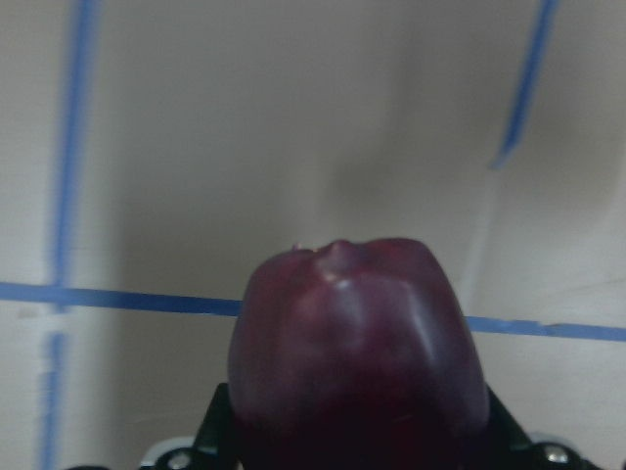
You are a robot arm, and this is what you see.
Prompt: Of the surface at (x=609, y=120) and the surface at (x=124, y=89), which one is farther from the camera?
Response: The surface at (x=609, y=120).

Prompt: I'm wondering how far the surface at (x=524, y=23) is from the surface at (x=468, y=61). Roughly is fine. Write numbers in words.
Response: Four centimetres.

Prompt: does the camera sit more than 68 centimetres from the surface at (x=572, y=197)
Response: No.

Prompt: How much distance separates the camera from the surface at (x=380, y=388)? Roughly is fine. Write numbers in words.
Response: Fifteen centimetres.

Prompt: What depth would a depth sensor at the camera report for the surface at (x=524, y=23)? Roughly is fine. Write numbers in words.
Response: Twenty-six centimetres.

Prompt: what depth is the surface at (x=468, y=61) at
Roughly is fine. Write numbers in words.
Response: Twenty-six centimetres.

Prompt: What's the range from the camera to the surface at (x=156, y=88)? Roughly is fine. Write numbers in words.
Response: Twenty-four centimetres.

